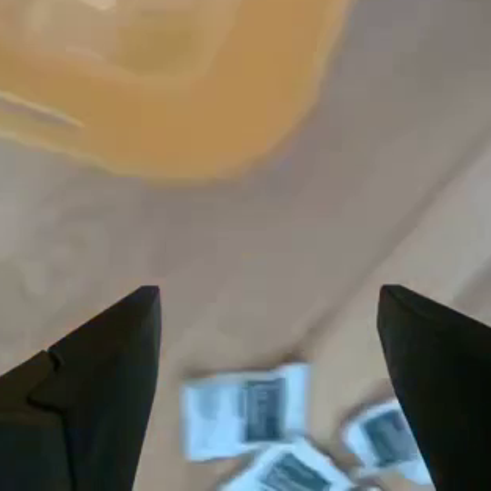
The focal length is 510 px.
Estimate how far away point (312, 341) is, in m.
0.224
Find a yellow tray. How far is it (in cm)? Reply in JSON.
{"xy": [124, 49], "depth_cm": 17.9}
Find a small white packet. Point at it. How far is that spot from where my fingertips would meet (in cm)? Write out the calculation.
Where the fingertips would meet: at (267, 302), depth ≈ 11.0 cm
Small white packet: at (242, 407), depth ≈ 22.9 cm
Ahead = object depth − fingertip depth = 22.9 − 11.0 = 11.9 cm
Right of the fingertips ≈ 0.0 cm
Down from the fingertips ≈ 6.8 cm
Total distance = √(ahead² + right² + down²) = √(11.9² + 0.0² + 6.8²) = 13.7 cm
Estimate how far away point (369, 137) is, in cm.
20.0
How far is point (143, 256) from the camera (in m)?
0.202
